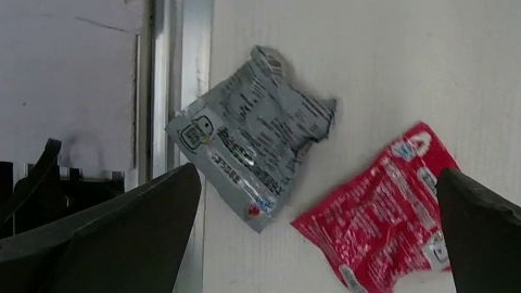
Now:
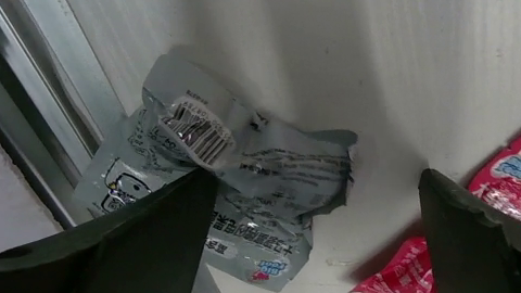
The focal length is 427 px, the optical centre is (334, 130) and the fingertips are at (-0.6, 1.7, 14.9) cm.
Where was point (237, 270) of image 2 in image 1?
[239, 202]
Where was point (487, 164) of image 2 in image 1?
[390, 145]
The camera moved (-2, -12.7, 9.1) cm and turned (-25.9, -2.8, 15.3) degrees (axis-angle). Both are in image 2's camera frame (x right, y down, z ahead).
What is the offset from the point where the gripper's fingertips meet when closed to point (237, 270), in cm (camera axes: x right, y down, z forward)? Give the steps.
In image 1: (239, 202)
Lens distortion: small
With the camera's turn undone = (239, 202) rotated by (25.9, 2.8, -15.3) degrees = (256, 28)
Disparity in y = 28 − 270 = -242 px
Pixels from centre = 28 − 130 = -102 px
Depth = (focal length × move down − pixels from centre × move ahead) / disparity = (427 × (-12.7) − (-102) × 9.1) / (-242) = (-5422.9 − (-928.2)) / (-242) = -4494.7 / (-242) = 18.6 cm
Right of the camera = (x − centre x) × depth / focal length = (237 − 334) × 18.6 / 427 = -4.2 cm
Down from the camera = (y − centre y) × depth / focal length = (270 − 130) × 18.6 / 427 = 6.1 cm
Offset = (right, down, depth) − fingertips = (-4.2, 6.1, 18.6) − (-0.6, 1.7, 14.9) = (-3.6, 4.4, 3.7) cm
Between the fingers? no
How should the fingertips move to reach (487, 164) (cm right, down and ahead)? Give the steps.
In image 1: (390, 145)
Lens distortion: small
With the camera's turn undone = (390, 145) rotated by (25.9, 2.8, -15.3) degrees = (393, -78)
Disparity in y = -78 − 164 = -242 px
Pixels from centre = -78 − 130 = -208 px
Depth = (focal length × move down − pixels from centre × move ahead) / disparity = (427 × (-12.7) − (-208) × 9.1) / (-242) = (-5422.9 − (-1892.8)) / (-242) = -3530.1 / (-242) = 14.6 cm
Right of the camera = (x − centre x) × depth / focal length = (487 − 334) × 14.6 / 427 = 5.2 cm
Down from the camera = (y − centre y) × depth / focal length = (164 − 130) × 14.6 / 427 = 1.2 cm
Offset = (right, down, depth) − fingertips = (5.2, 1.2, 14.6) − (-0.6, 1.7, 14.9) = (5.8, -0.5, -0.3) cm
Between the fingers? no
